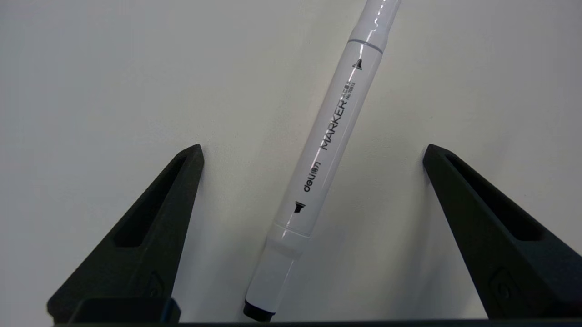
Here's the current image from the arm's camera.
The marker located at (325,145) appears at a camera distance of 11.8 centimetres.
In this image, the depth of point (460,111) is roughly 13.2 centimetres.
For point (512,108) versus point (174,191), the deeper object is point (512,108).
